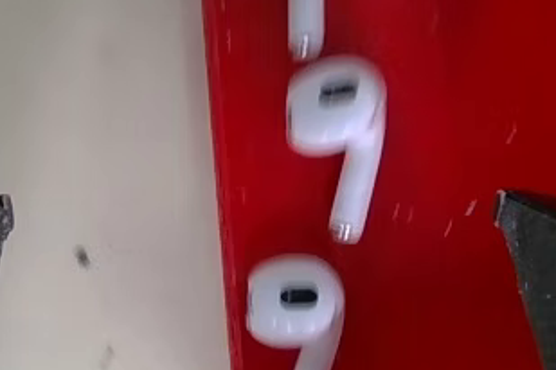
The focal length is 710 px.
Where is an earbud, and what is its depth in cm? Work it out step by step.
Pixel: (295, 291)
Edges: (258, 340), (337, 344)
Size in the image = √((337 - 258)² + (344 - 340)²) = 79 px
Real size ≈ 1.6 cm
Distance = focal length × real size / size in the image = 710 × 1.6 / 79 = 14.4 cm
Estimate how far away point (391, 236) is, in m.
0.152
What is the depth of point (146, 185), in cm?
15.8
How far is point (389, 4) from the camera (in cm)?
15.3
